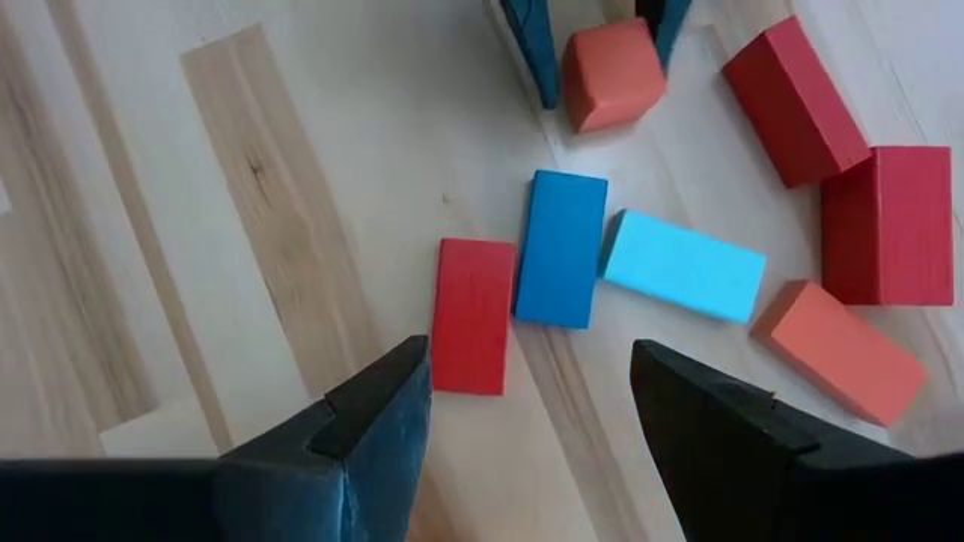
The lateral move that lines the hand up with the red block at (777, 77) is 9.9 cm to the right.
Lining my fingers up with the light blue block at (684, 268) takes a sideways move of 6.5 cm to the right.
The distance from the fingertips to the cube at (884, 202) is 15.8 cm.
